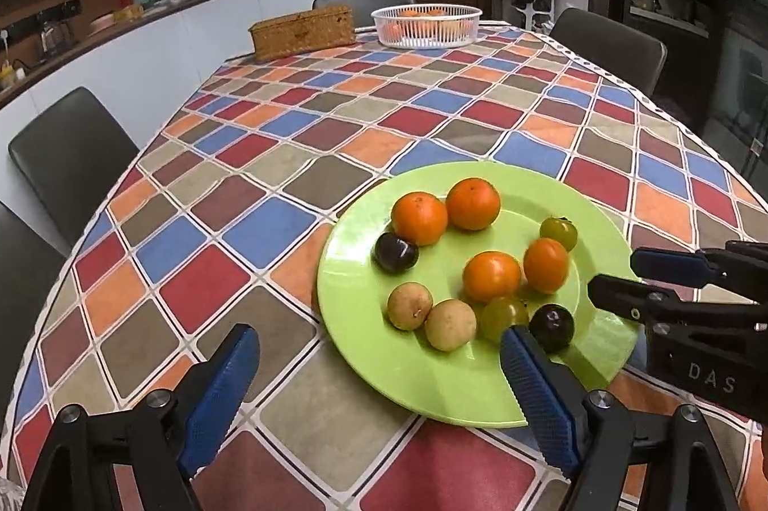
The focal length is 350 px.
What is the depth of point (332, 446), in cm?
16.0
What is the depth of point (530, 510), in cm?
12.0
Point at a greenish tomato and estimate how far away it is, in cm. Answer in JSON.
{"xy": [558, 229], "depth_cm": 21.8}
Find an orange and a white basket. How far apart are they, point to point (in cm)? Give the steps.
Orange: at (419, 219), depth ≈ 23.4 cm
White basket: at (454, 27), depth ≈ 63.1 cm
Gap in the image plane ≈ 44.8 cm
Depth gap = 63.1 - 23.4 = 39.7 cm
Straight-line distance = sqrt(gap in the image plane^2 + depth gap^2) = sqrt(44.8^2 + 39.7^2) = 59.9 cm
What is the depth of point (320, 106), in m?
0.476
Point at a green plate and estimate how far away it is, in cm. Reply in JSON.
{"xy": [460, 388], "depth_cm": 16.3}
